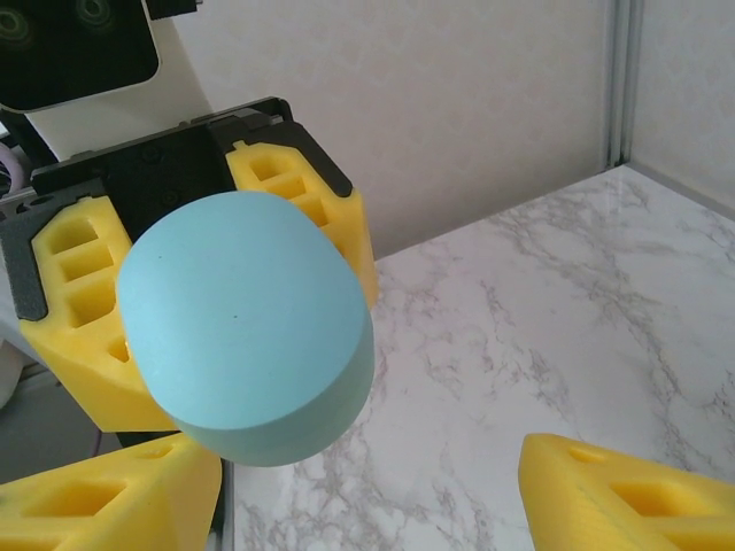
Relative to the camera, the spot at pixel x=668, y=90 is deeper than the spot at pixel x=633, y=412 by 227 millimetres.
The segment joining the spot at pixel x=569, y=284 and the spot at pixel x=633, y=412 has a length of 197 millimetres.
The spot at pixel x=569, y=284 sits 591 millimetres from the camera.
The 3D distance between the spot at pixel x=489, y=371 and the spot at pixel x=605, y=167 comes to 535 millimetres.
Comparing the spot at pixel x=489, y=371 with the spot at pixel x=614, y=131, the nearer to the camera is the spot at pixel x=489, y=371.
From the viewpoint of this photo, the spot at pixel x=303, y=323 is 73 millimetres away.
